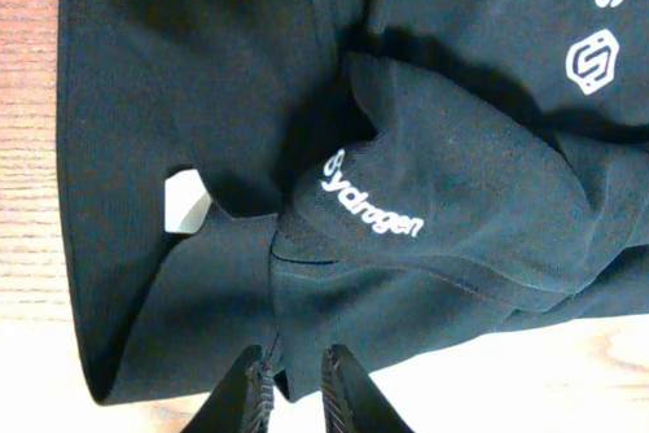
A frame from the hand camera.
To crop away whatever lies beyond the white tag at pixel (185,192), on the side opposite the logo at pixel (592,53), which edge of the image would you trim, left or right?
left
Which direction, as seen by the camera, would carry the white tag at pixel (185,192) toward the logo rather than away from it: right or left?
right
